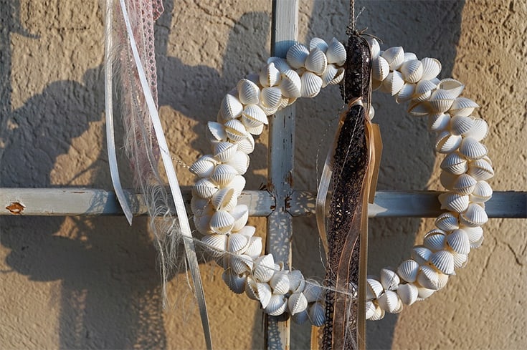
Prompt: how far away is the circular seashell wreath near (308, 83) from the camera in this shot
Use centimeters. Leave out the unit.
Response: 68.1

Prompt: the depth at the spot at pixel (103, 253), in centimeters? Leave out the unit.
Response: 81.2

Prompt: Does the camera see the spot at pixel (421, 137) from a shorter distance than the ridged shell near (454, 202)? True or false?
Response: false

Prompt: How far is the spot at pixel (0, 57) from where the picture was taken, in centimeters? Leave out the unit.
Response: 78.1

Prompt: how far away is the spot at pixel (439, 204) from the camera in this shot
Use centimeters. Leave out the unit.
Response: 72.6

